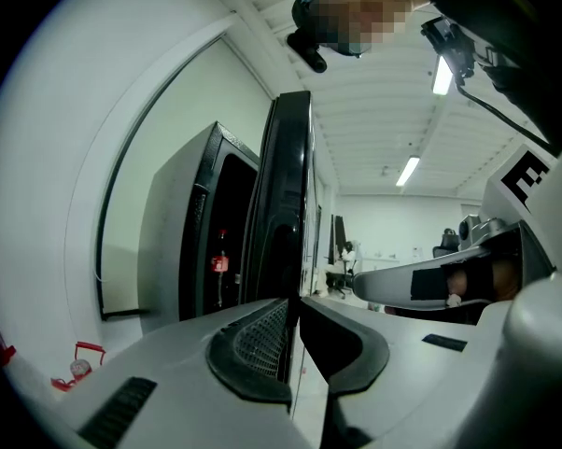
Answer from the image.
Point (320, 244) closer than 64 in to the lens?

Nope.

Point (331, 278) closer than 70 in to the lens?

Nope.

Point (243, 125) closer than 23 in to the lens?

Nope.

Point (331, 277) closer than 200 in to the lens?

Yep.

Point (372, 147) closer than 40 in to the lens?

Nope.

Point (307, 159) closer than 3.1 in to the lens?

Nope.

